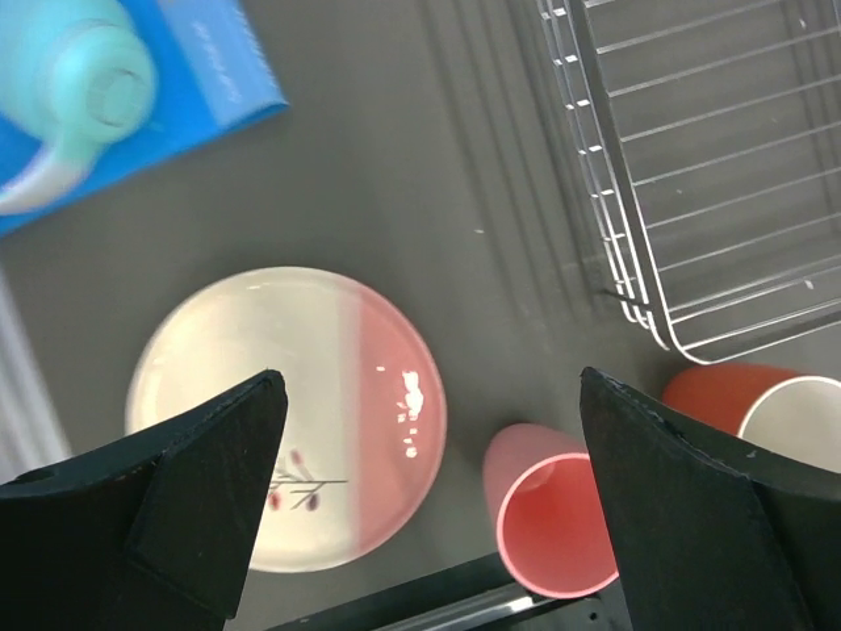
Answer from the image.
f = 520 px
Swiping the cup away from the gripper: left or right, from the camera's view?
right
Would the cup survive a crop that discards the left half of the image?
yes
